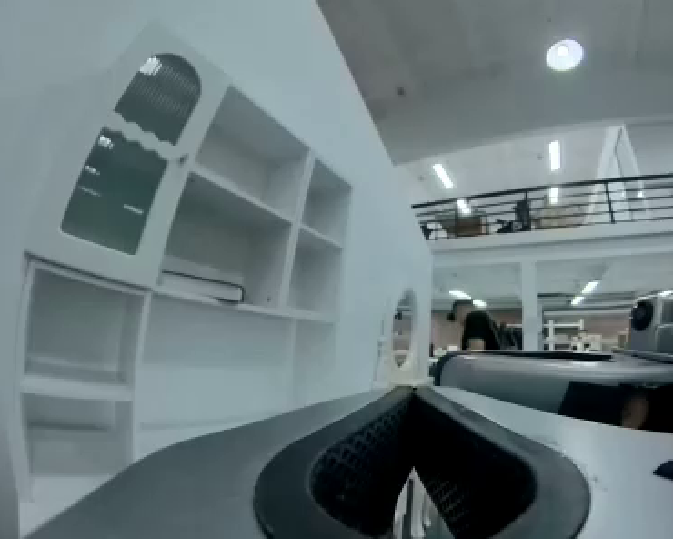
**Question:** What's the depth to the spot at pixel (182, 75)?
(1) 0.64 meters (2) 1.15 meters
**Answer:** 1

**Question:** What distance separates the spot at pixel (562, 135) from the camera?
(1) 1.86 meters (2) 0.49 meters (3) 3.62 meters (4) 0.96 meters
**Answer:** 3

**Question:** Distance of the spot at pixel (481, 235) from the lens?
(1) 6.70 meters (2) 11.75 meters (3) 3.82 meters
**Answer:** 3

**Question:** how far the spot at pixel (290, 377) from the spot at pixel (335, 137)
(1) 2.02 meters (2) 1.30 meters (3) 3.15 meters (4) 0.83 meters
**Answer:** 2

**Question:** Camera-to-spot at pixel (402, 152) range?
(1) 9.51 meters (2) 2.36 meters (3) 4.74 meters
**Answer:** 3

